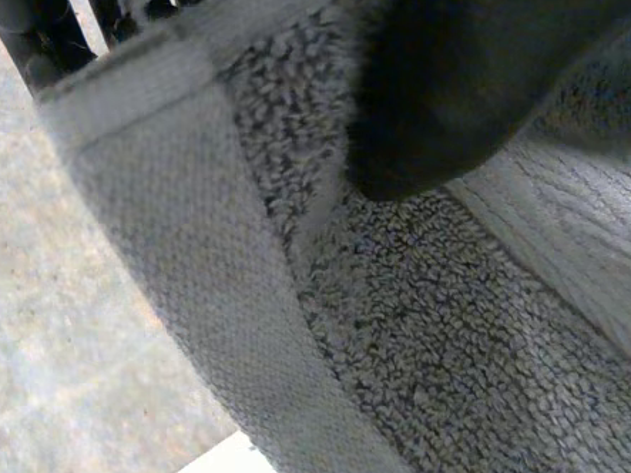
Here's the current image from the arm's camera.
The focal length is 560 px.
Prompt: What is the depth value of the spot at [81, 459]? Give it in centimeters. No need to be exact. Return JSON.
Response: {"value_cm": 50}

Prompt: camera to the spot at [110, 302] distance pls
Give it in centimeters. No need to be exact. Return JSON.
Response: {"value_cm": 58}

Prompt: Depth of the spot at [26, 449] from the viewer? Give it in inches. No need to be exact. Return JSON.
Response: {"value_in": 21}

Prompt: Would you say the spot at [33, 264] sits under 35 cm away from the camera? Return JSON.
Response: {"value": false}

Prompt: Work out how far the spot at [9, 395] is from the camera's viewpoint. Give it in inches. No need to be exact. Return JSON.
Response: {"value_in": 22}

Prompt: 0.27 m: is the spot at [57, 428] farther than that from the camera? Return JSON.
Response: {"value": true}

